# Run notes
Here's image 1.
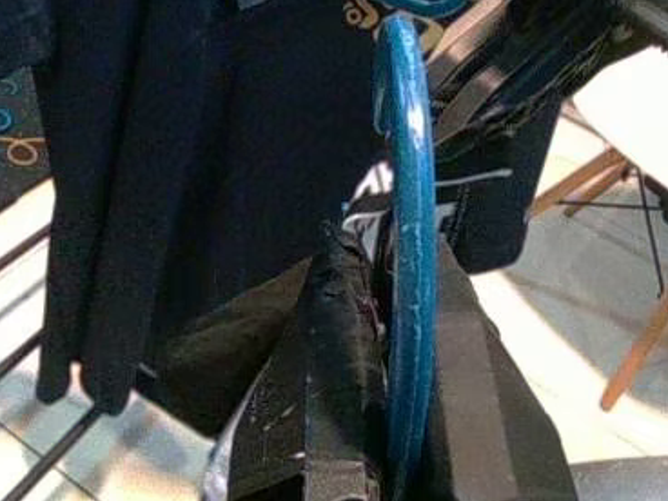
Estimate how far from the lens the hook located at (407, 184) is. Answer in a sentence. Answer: The hook located at (407, 184) sits about 6.4 cm away.
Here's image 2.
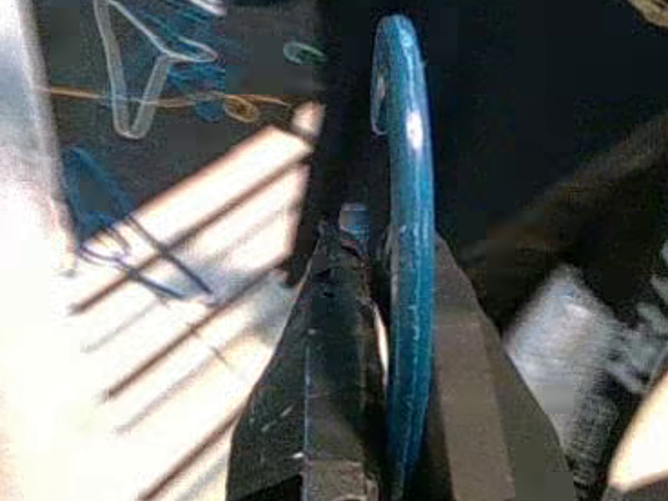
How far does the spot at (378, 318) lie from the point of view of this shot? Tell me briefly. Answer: Roughly 8.2 cm from the viewpoint.
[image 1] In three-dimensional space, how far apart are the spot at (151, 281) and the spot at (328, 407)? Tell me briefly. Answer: Looks like 53.2 cm.
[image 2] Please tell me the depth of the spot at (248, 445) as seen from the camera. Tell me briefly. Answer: Depth: 7.4 cm.
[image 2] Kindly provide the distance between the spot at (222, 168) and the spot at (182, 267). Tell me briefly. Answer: Straight line: 19.3 cm.
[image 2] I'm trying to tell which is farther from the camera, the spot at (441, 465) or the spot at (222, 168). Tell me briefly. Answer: The spot at (222, 168), by depth.
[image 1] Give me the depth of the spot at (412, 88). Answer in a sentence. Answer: I'd say 6.7 cm.
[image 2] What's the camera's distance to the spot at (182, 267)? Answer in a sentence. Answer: The spot at (182, 267) sits about 100.5 cm away.
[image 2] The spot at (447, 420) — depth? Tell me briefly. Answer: Somewhere near 6.8 cm.
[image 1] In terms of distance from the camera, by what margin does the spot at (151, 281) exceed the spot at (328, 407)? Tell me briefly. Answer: About 51.2 cm further away.
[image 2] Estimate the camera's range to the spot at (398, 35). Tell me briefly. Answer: Close to 7.6 cm.
